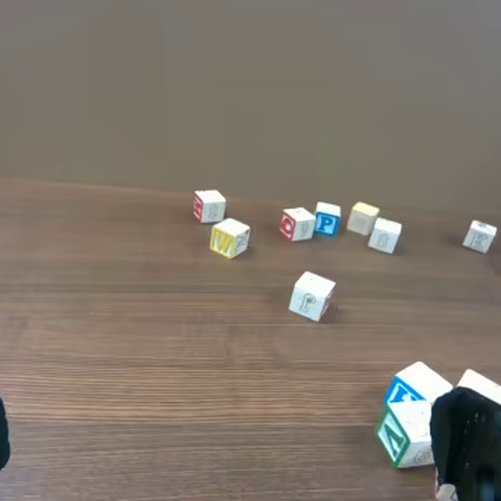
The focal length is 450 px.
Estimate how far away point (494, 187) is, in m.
0.679
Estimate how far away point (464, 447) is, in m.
0.087
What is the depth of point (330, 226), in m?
0.560
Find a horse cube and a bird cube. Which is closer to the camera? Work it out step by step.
Horse cube: at (404, 429), depth ≈ 28.2 cm
Bird cube: at (231, 234), depth ≈ 47.3 cm
Comparison: 28.2 < 47.3
Closer: horse cube
